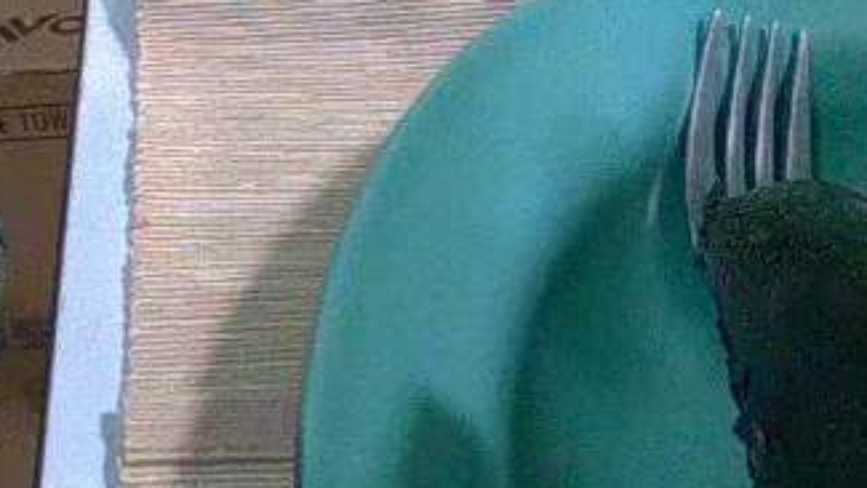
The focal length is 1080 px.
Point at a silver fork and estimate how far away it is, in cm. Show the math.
Pixel: (769, 62)
Opposite edges: (686, 129), (809, 129)
Size in the image = 809 - 686 = 123 px
True size ~ 2.0 cm
Depth = focal length * true size / size in the image = 1080 * 2.0 / 123 = 17.6 cm
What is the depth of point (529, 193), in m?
0.164
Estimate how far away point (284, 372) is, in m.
0.157
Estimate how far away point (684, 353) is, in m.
0.158
